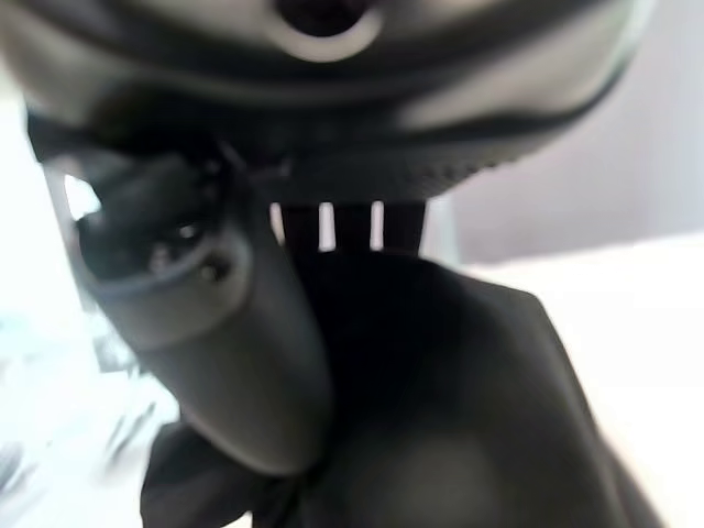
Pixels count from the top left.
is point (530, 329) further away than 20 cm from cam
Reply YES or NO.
NO
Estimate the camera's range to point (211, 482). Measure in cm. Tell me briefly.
19.2 cm.
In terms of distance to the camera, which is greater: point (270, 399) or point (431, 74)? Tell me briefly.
That's point (270, 399).
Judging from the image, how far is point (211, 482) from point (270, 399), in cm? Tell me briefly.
Close to 15.4 cm.
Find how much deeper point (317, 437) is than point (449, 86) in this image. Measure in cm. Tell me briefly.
Close to 4.1 cm.
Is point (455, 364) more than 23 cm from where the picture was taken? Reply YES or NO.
NO
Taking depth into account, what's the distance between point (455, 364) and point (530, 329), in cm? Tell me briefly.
They're about 3.7 cm apart.
